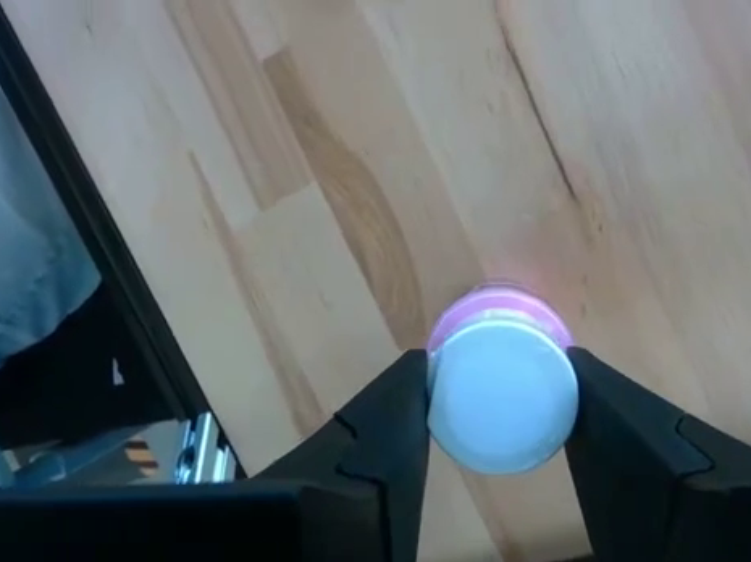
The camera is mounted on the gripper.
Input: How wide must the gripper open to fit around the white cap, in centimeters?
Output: 2.5 centimetres.
